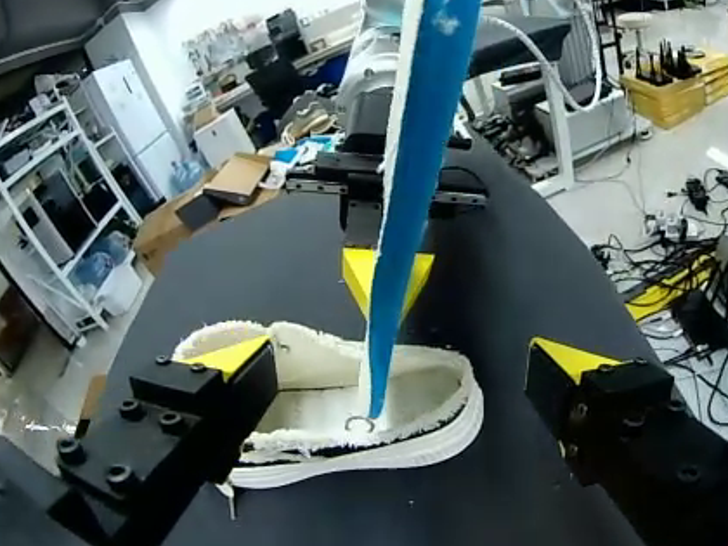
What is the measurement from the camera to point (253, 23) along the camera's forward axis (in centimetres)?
363.0

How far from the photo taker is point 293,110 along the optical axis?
1462 millimetres

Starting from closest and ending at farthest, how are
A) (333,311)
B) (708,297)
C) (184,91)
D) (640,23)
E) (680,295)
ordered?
(333,311), (708,297), (680,295), (640,23), (184,91)

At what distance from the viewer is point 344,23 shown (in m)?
3.52

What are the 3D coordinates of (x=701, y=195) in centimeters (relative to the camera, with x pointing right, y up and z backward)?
(134.9, 25.1, -98.5)

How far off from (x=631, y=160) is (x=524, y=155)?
567 mm

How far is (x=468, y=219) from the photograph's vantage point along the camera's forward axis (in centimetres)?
40.1

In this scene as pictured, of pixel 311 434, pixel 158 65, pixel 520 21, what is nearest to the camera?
pixel 311 434

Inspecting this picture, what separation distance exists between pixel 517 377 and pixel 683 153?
184.5 centimetres

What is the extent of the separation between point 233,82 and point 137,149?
162.0 centimetres

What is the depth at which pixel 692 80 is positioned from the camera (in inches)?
47.31

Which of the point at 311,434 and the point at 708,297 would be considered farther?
the point at 708,297

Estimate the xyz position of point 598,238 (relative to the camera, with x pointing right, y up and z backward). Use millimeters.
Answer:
(891, 105, -1190)

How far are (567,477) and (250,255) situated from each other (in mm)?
512

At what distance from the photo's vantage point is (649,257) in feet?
3.32

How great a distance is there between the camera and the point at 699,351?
25.28 inches

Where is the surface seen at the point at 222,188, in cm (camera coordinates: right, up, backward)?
(-57.2, 32.0, -136.5)

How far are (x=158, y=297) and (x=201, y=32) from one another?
470.0cm

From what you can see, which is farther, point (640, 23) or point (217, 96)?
point (217, 96)

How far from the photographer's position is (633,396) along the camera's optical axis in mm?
62

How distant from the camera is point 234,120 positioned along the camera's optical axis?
11.413 feet

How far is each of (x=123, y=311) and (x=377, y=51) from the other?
2961 millimetres
